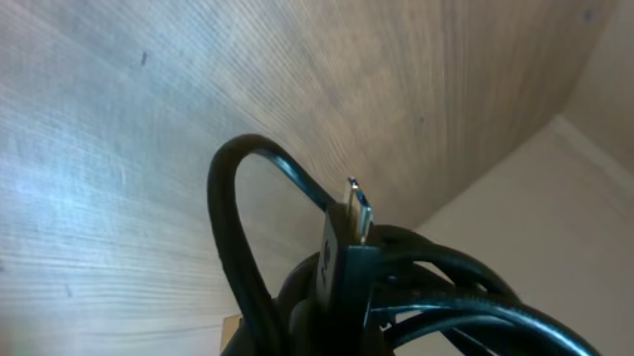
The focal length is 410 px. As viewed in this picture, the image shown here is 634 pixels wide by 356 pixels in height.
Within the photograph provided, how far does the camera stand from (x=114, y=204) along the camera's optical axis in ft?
0.790

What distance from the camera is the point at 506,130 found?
25.20 inches

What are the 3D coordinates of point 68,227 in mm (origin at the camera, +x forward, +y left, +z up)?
(232, 144, -29)

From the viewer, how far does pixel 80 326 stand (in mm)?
325

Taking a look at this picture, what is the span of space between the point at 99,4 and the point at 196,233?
0.203m

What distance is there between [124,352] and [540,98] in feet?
2.111

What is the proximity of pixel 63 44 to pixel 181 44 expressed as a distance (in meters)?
0.049

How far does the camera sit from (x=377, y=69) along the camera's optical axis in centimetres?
29.8

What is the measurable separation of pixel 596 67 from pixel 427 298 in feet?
2.137

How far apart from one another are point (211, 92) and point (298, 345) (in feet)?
0.574

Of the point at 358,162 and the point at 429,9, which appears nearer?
the point at 429,9

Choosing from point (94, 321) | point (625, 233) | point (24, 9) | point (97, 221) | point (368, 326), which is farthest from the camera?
point (625, 233)

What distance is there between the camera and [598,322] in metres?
0.669

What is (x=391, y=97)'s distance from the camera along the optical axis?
13.47 inches

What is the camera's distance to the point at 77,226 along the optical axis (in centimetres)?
23.6

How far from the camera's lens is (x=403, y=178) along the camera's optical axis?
519 millimetres

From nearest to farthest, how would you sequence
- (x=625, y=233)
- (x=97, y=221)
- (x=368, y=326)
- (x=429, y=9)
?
(x=368, y=326) → (x=97, y=221) → (x=429, y=9) → (x=625, y=233)

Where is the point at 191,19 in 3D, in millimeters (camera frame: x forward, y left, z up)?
(180, 56, 71)

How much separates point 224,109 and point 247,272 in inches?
6.80

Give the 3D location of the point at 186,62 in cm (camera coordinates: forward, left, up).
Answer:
(19.5, 6.3, 5.6)

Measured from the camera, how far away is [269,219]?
38.0 centimetres

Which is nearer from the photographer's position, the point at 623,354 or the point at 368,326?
the point at 368,326

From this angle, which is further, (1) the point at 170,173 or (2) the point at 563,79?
(2) the point at 563,79
